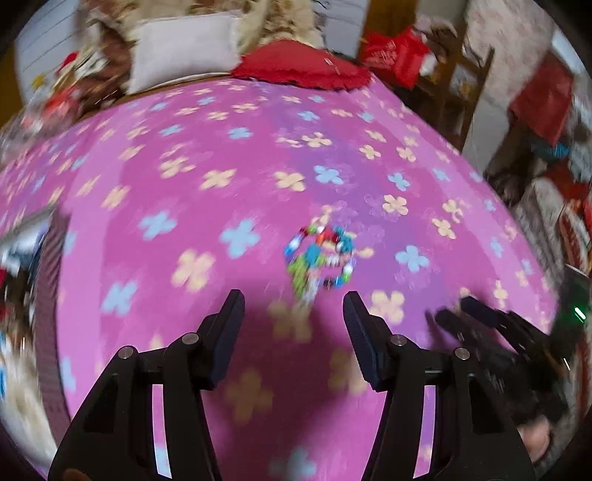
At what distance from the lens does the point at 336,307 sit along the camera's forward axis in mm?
194

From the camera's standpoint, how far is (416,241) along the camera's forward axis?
0.815 ft

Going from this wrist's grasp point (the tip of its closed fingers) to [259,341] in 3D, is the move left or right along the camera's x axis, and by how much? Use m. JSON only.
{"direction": "left", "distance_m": 0.027}

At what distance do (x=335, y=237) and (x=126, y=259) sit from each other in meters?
0.217

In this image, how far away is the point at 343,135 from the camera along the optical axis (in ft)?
1.176

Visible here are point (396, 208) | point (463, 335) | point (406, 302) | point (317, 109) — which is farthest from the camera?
point (317, 109)

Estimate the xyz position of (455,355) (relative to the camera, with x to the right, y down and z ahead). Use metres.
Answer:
(0.060, 0.042, 0.061)

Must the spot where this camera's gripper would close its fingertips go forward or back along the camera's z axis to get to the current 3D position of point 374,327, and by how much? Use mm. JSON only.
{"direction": "back", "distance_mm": 46}

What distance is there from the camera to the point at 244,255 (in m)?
0.212

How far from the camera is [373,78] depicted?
21.83 inches

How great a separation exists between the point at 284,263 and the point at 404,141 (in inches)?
14.52

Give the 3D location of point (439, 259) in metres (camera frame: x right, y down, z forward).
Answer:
(0.179, 0.021, 0.238)

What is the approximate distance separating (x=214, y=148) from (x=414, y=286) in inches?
12.47

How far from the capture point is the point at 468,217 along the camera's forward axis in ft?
0.962

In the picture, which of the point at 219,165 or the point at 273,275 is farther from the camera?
the point at 219,165

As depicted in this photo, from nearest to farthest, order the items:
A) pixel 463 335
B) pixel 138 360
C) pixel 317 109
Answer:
pixel 138 360 < pixel 463 335 < pixel 317 109

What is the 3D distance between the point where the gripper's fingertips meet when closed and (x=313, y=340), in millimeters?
67

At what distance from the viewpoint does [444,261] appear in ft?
0.776

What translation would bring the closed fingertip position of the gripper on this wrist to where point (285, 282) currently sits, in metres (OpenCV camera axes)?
(-0.007, 0.001, 0.072)

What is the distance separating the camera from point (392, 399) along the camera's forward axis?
0.048 meters

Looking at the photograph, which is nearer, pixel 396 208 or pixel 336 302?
pixel 336 302

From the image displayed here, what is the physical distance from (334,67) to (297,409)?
690mm

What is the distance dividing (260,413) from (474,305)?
0.235 m

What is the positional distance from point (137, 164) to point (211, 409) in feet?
1.076

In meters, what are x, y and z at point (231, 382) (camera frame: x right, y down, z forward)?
(-0.047, 0.109, 0.149)

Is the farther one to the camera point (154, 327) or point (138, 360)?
point (154, 327)

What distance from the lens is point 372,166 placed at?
318 millimetres
